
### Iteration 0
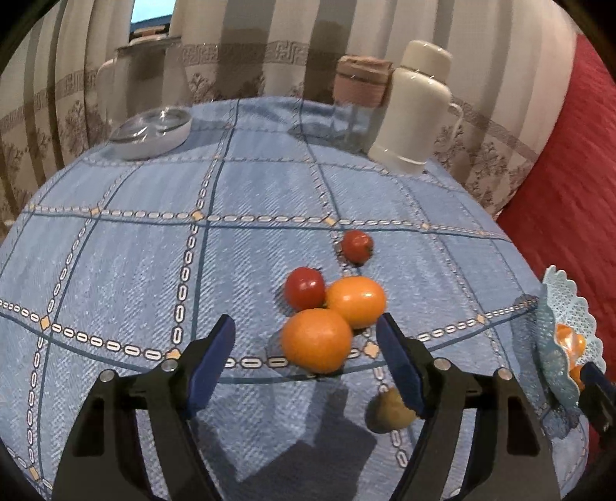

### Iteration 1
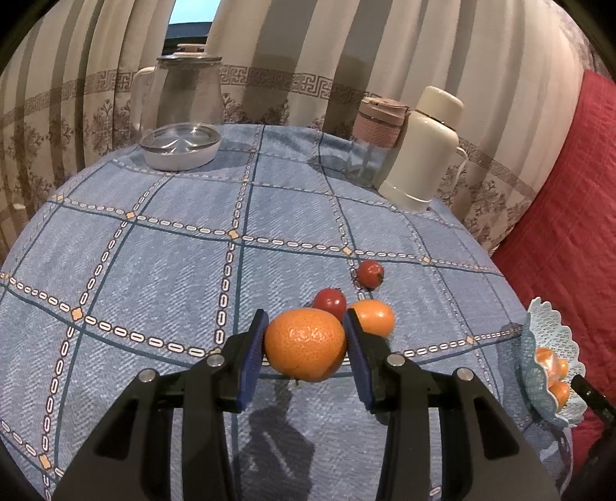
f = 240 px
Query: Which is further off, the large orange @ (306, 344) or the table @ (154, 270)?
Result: the table
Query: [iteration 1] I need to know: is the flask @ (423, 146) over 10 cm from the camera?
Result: yes
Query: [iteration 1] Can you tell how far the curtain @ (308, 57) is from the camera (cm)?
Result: 38.0 cm
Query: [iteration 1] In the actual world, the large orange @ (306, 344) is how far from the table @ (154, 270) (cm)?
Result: 15.8 cm
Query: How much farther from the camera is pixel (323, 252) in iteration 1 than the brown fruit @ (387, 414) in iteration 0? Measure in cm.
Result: 15.5 cm
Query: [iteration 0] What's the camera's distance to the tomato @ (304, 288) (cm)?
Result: 14.6 cm
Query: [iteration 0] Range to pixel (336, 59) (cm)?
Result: 40.6 cm
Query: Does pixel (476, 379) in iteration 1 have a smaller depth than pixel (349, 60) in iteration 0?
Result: yes
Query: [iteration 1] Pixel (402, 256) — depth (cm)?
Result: 28.9 cm
